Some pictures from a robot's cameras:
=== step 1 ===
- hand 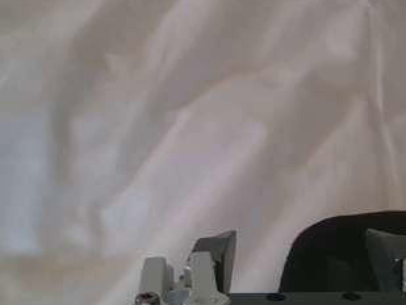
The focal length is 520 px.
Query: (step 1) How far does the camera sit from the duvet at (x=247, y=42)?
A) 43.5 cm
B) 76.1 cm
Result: A)
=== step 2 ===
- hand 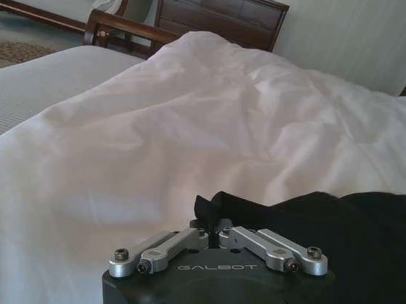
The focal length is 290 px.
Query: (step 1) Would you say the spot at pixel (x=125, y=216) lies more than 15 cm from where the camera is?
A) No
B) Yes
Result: B)
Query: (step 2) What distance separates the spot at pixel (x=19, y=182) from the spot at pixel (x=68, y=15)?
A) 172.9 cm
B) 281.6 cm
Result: B)
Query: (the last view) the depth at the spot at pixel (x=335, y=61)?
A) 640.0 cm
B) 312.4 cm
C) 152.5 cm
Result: B)
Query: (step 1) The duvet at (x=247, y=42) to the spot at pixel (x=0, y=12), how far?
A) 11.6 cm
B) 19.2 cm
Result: B)
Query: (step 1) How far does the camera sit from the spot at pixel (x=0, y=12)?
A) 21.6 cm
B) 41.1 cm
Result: B)
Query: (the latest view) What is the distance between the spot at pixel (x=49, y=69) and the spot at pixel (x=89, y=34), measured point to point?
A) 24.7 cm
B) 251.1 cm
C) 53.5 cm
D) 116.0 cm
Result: C)
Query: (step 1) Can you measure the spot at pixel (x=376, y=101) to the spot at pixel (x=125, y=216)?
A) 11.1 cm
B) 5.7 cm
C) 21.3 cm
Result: C)
